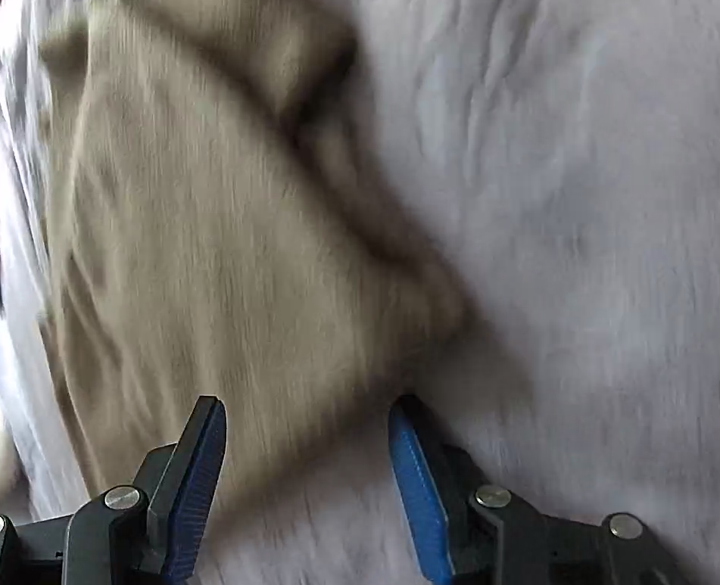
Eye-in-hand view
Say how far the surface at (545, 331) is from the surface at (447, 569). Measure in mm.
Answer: 43 millimeters
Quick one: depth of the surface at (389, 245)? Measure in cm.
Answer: 10.2 centimeters
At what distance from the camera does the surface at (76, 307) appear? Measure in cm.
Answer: 26.9 centimeters
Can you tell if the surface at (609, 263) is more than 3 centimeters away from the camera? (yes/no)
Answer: yes
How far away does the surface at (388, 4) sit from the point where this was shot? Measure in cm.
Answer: 8.5 centimeters
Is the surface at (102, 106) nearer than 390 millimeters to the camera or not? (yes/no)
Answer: yes
